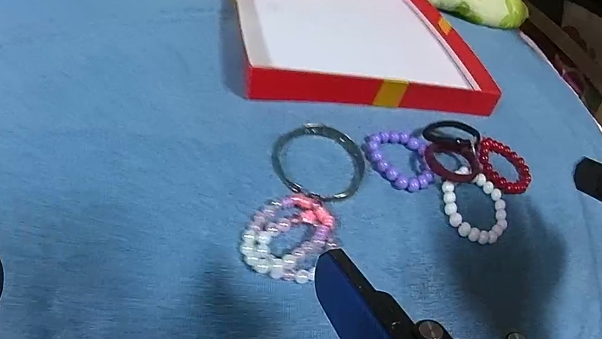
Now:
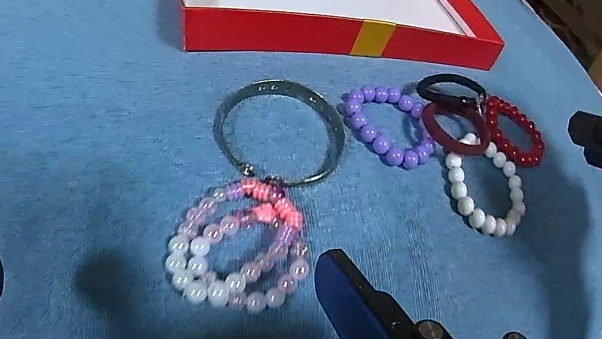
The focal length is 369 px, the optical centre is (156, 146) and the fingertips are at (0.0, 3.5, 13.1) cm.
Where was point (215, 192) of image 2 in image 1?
[273, 202]
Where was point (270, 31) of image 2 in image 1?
[312, 87]
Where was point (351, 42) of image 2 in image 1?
[373, 96]
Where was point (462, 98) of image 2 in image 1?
[458, 140]
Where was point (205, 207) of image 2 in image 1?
[266, 212]
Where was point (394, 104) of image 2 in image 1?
[404, 144]
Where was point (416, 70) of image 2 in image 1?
[425, 117]
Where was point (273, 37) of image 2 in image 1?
[315, 91]
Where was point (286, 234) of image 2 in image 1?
[323, 231]
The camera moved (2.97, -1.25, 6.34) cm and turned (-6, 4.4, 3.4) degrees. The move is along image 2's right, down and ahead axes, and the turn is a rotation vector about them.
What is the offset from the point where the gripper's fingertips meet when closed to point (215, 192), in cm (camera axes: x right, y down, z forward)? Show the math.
Match in image 1: (273, 202)
Lens distortion: small
Corrected for the turn = (273, 202) rotated by (6, -4.4, -3.4) degrees = (243, 156)
Parallax in y = 156 - 192 = -36 px
Pixels from centre = 156 - 146 = 10 px
Depth = (focal length · move down - pixels from centre · move ahead) / parallax = (369 · (-1.25) - 10 · 6.34) / (-36) = (-461.25 - 63.4) / (-36) = -524.65 / (-36) = 14.6 cm
Right of the camera = (x - centre x) · depth / focal length = (215 - 156) · 14.6 / 369 = 2.3 cm
Down from the camera = (y - centre y) · depth / focal length = (192 - 146) · 14.6 / 369 = 1.8 cm
Offset = (right, down, depth) - fingertips = (2.3, 1.8, 14.6) - (0.0, 3.5, 13.1) = (2.3, -1.7, 1.5) cm
Would closing now pinch that exact spot? no
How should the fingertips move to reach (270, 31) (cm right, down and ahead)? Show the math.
Match in image 1: (312, 87)
Lens distortion: too large to triangulate
Estimated depth ≈ 20.7 cm
Right of the camera ≈ 6.9 cm
Down from the camera ≈ -6.9 cm
Offset = (right, down, depth) - fingertips = (6.9, -6.9, 20.7) - (0.0, 3.5, 13.1) = (6.9, -10.4, 7.6) cm
Would closing now pinch that exact spot? no
